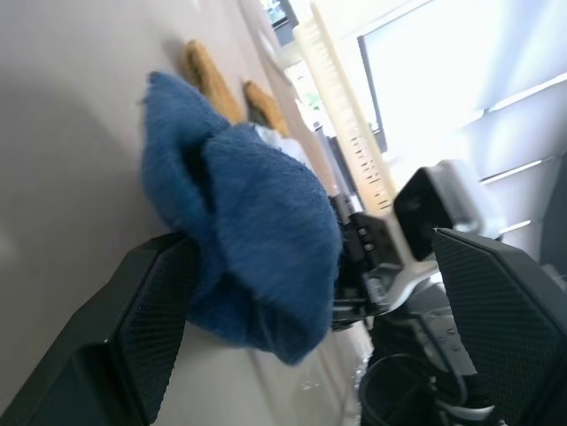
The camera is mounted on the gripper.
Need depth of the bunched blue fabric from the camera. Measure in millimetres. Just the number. 88
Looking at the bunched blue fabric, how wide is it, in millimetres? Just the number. 40
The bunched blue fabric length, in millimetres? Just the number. 87
